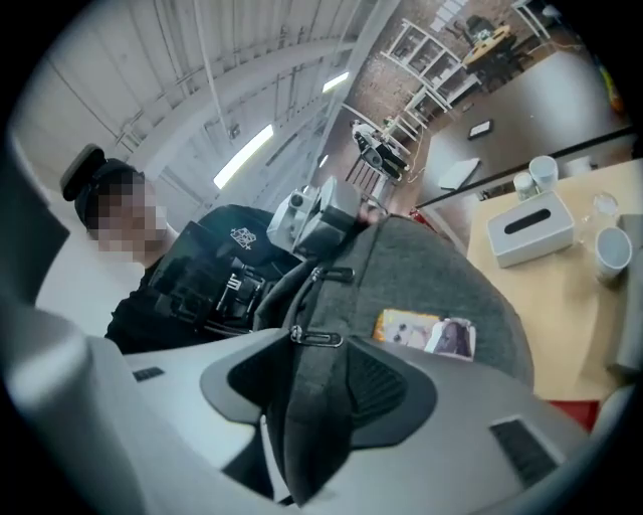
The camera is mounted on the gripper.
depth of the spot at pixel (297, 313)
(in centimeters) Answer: 12.8 cm
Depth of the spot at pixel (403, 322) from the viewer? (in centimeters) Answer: 9.7 cm
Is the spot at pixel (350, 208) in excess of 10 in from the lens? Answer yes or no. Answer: no
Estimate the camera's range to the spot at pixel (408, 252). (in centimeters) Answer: 11.7 cm
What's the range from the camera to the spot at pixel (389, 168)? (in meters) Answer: 3.222 m
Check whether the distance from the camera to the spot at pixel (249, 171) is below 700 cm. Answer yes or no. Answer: yes
